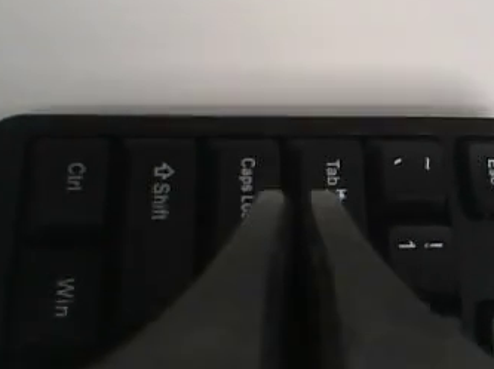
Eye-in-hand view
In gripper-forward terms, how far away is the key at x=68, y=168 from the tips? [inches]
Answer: 1.7in
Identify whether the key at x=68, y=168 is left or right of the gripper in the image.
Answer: left
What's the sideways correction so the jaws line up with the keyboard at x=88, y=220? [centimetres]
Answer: 4.3cm left
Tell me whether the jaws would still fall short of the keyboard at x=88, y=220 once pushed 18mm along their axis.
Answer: yes
